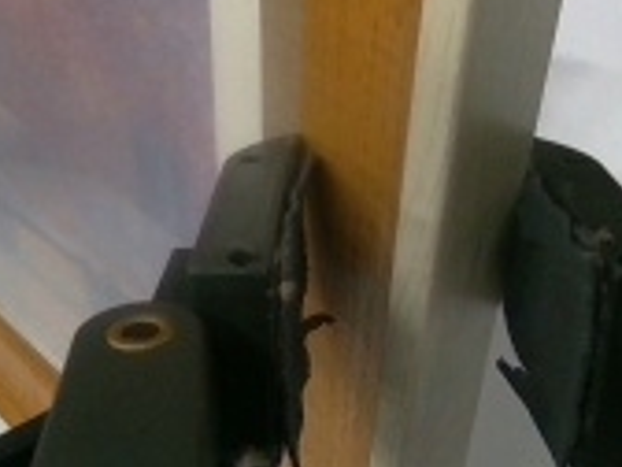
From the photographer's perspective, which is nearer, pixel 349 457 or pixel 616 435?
pixel 616 435

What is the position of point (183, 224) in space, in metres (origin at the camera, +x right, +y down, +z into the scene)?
(-0.021, -0.002, 0.135)

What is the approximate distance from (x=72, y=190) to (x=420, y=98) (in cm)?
11.2

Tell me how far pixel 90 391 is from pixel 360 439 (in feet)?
0.143

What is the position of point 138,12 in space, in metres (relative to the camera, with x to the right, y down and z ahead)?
(-0.026, -0.033, 0.118)

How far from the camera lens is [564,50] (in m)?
0.288

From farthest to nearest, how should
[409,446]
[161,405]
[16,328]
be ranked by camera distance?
[16,328] → [409,446] → [161,405]

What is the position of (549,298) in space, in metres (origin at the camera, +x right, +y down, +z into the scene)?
(0.025, 0.007, 0.085)

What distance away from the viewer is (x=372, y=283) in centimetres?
9.0

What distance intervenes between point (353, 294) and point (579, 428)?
28mm

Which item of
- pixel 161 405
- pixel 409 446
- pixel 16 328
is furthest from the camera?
pixel 16 328

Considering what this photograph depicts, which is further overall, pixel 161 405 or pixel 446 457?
pixel 446 457

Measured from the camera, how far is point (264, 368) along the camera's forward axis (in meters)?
0.075

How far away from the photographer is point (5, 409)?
0.229 metres

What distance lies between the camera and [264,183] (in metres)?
0.085

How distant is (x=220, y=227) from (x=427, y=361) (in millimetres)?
29

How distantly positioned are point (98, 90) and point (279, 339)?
8.5cm

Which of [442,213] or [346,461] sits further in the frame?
[346,461]

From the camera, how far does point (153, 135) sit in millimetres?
131

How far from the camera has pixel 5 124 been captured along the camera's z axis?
183 millimetres

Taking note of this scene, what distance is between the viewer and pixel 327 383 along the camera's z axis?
3.94 inches

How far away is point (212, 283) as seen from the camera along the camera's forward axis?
0.072 meters

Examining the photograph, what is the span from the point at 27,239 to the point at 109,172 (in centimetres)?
5.4
